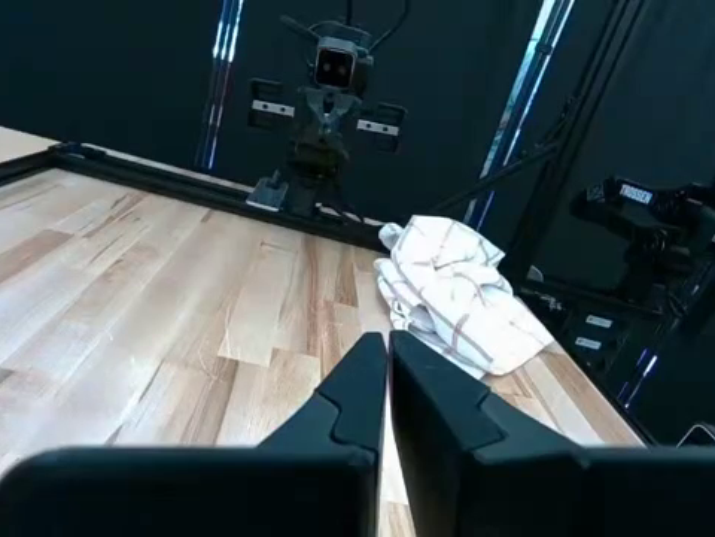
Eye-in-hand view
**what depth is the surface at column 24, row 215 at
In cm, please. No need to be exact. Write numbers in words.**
Fifty-four centimetres.

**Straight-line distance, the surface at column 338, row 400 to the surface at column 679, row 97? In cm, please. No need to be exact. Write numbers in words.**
One hundred thirty-one centimetres.

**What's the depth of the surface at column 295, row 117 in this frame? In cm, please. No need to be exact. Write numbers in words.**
Fifty-six centimetres.

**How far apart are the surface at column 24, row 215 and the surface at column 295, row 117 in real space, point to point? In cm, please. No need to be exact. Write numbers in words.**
Thirty-three centimetres.

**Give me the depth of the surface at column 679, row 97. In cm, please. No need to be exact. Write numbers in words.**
One hundred nine centimetres.

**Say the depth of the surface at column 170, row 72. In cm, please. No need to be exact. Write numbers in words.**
One hundred twelve centimetres.

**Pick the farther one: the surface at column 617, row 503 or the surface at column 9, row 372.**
The surface at column 9, row 372.

